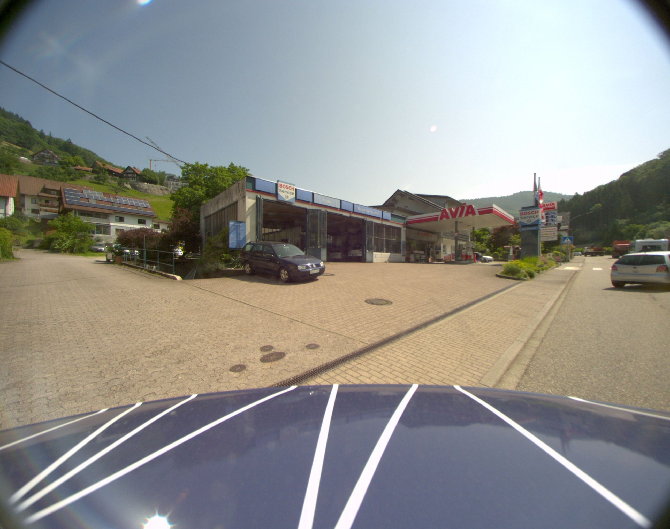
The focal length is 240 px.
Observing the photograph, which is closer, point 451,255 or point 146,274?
point 146,274

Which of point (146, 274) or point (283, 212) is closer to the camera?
point (146, 274)

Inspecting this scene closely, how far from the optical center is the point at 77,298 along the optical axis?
21.4 feet

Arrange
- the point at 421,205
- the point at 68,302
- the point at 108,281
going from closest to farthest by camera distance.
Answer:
the point at 68,302 < the point at 108,281 < the point at 421,205

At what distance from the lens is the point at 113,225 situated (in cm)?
5311

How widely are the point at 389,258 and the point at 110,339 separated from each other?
20945 millimetres

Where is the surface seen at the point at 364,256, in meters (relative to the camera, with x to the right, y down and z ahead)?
(2.42, -0.94, 20.36)

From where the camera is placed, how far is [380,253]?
21.8 m

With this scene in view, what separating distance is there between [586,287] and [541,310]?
649 cm

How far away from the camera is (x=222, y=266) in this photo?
1235cm

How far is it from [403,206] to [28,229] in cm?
6796

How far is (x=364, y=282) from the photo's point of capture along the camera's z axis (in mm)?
9585

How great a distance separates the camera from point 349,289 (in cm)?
820

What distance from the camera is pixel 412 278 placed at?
441 inches

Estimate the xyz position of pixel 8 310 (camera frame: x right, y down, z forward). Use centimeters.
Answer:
(-742, 98, 533)

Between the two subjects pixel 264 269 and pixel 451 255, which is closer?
pixel 264 269

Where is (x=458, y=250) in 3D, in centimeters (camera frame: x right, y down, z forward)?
(1191, -166, 2290)

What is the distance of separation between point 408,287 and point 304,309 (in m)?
4.53

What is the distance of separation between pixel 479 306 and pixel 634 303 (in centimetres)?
476

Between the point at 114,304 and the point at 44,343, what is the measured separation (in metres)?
2.56

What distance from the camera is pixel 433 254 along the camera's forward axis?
101 ft

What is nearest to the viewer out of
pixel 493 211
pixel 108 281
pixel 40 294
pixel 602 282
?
pixel 40 294

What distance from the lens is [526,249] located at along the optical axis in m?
16.9
